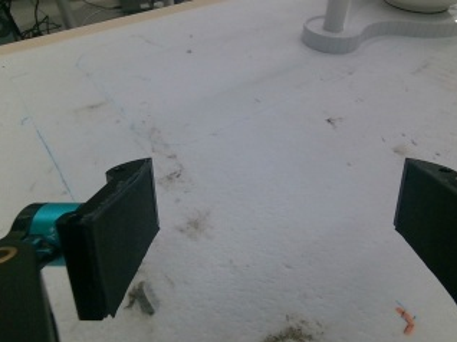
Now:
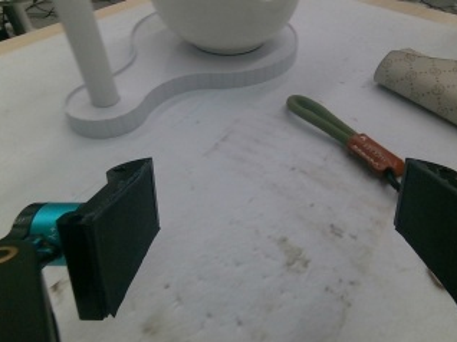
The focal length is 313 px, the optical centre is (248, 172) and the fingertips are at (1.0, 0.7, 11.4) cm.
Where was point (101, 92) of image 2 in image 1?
[335, 18]
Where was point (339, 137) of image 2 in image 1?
out of view
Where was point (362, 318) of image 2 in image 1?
out of view
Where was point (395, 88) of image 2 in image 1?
out of view
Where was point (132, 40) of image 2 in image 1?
out of view
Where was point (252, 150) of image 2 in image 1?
[448, 76]
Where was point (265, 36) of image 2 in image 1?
out of view
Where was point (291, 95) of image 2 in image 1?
out of view
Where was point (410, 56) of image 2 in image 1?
out of view
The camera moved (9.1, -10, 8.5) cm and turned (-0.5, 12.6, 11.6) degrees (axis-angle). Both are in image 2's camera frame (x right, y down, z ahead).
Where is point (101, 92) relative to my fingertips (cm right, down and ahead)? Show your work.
Same point in image 1: (335, 18)
Lens distortion: small
With the camera's turn undone = (335, 18) rotated by (0.5, -12.6, -11.6) degrees = (233, 11)
Parallax in x = 233 - 101 = 132 px
Pixels from centre = 233 - 248 = -15 px
Depth = (focal length * move right - pixels from centre * move ahead) / parallax = (313 * 9.1 - (-15) * 8.5) / 132 = (2848.3 - (-127.5)) / 132 = 2975.8 / 132 = 22.5 cm
Right of the camera = (x - centre x) * depth / focal length = (101 - 248) * 22.5 / 313 = -10.6 cm
Down from the camera = (y - centre y) * depth / focal length = (92 - 172) * 22.5 / 313 = -5.8 cm
Offset = (right, down, depth) - fingertips = (-10.6, -5.8, 22.5) - (1.0, 0.7, 11.4) = (-11.6, -6.5, 11.1) cm
Would the fingertips close on that exact spot? no
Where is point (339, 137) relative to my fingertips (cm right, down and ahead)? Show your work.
Same point in image 1: out of view, so can't triangulate
Depth ~ 22.2 cm
Right of the camera = (x - centre x) * depth / focal length = (339 - 248) * 22.2 / 313 = 6.5 cm
Down from the camera = (y - centre y) * depth / focal length = (137 - 172) * 22.2 / 313 = -2.5 cm
Offset = (right, down, depth) - fingertips = (6.5, -2.5, 22.2) - (1.0, 0.7, 11.4) = (5.5, -3.2, 10.8) cm
Would the fingertips close on that exact spot? no
